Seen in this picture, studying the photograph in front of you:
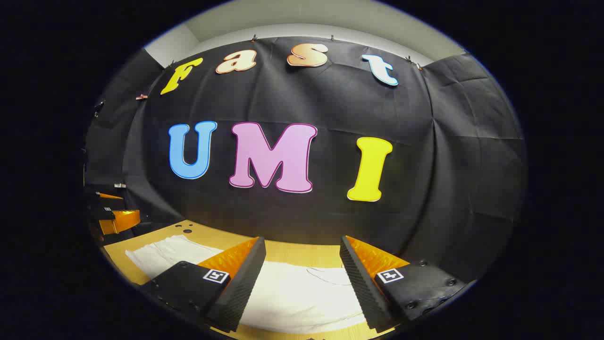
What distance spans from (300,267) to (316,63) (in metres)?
0.961

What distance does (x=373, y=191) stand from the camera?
1.998 feet

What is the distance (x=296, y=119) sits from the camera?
1.798ft

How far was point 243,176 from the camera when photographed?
1.908 feet

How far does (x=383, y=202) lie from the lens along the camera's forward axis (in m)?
0.623

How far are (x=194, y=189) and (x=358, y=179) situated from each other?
0.752 meters

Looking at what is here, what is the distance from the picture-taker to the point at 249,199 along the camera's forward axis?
60.7cm

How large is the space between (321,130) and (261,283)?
2.140ft

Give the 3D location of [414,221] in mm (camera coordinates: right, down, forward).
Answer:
(637, 312, 654)

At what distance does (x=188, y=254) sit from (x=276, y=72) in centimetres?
93.3

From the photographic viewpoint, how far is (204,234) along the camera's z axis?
55.6 centimetres

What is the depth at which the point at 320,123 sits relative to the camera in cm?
55.4

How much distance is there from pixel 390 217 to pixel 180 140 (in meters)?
1.104

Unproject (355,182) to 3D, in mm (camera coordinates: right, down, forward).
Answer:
(220, 44, 603)

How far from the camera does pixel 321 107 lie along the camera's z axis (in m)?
0.542

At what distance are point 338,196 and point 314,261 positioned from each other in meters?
0.330

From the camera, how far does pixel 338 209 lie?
62.5 centimetres

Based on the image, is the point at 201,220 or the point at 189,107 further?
the point at 201,220

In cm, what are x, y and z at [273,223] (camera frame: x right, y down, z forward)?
(-13.0, 25.3, 63.4)
